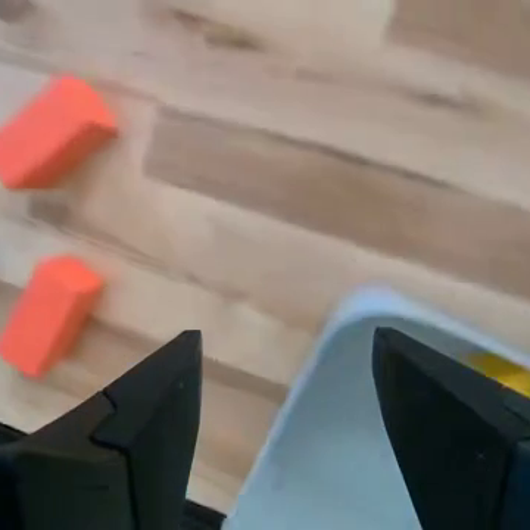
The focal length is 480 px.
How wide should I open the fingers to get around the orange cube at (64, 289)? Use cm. 3.6
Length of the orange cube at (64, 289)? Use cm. 6.9
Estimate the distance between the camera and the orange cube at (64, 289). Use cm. 25.5
